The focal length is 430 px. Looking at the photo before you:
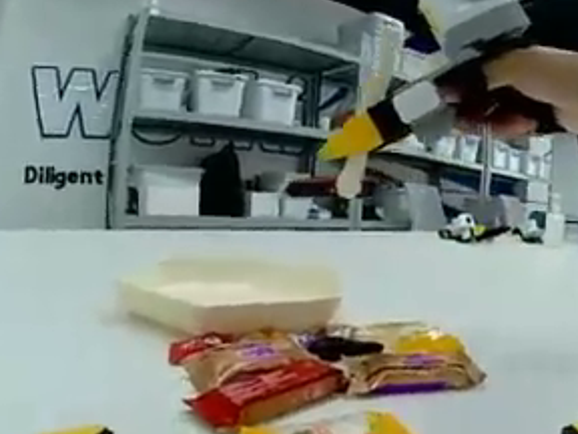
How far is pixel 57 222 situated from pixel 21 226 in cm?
24.9

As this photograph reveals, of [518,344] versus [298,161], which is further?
[298,161]

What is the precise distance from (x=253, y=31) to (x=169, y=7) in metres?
0.813

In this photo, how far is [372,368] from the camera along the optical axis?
24.2cm

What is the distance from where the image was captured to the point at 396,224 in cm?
285.9

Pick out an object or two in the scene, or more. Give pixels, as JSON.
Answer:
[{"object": "beige container", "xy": [229, 296]}]

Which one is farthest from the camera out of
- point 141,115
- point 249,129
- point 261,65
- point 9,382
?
point 261,65

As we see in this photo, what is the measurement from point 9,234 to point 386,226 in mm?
2393

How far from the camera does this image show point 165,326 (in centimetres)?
32.8

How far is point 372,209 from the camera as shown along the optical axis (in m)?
3.036

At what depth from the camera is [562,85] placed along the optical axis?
23.6cm

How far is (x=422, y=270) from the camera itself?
71.4 centimetres

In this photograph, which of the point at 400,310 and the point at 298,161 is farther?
the point at 298,161

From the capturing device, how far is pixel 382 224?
9.317 feet

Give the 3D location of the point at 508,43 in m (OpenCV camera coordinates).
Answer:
(0.150, -0.126, 0.252)

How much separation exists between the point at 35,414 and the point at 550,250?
1.409 metres

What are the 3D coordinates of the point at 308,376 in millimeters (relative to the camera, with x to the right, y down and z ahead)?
(9, 86, 218)

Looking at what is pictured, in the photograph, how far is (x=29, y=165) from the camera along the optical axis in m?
2.293
